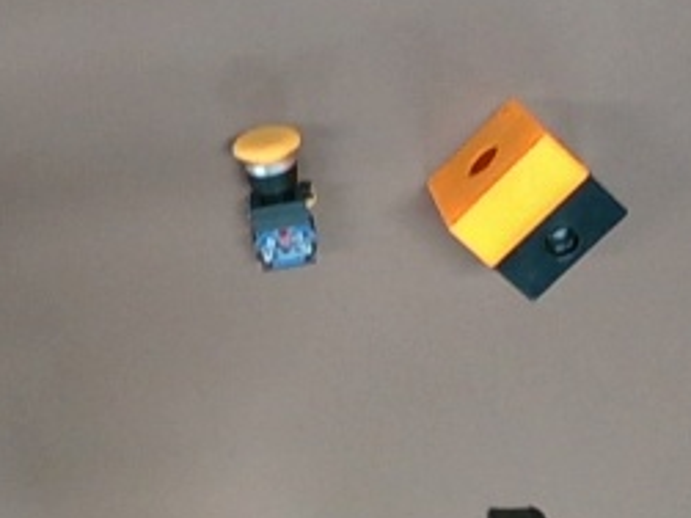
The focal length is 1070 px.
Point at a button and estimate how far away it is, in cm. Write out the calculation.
Pixel: (279, 199)
Endpoints: (263, 128), (291, 269)
Span in pixels = √((291 - 263)² + (269 - 128)²) = 144 px
Real span ≈ 8.2 cm
Distance = focal length · real span / span in pixels = 1070 · 8.2 / 144 = 60.9 cm
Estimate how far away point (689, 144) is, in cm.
61.7
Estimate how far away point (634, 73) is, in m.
0.604
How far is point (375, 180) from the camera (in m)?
0.625
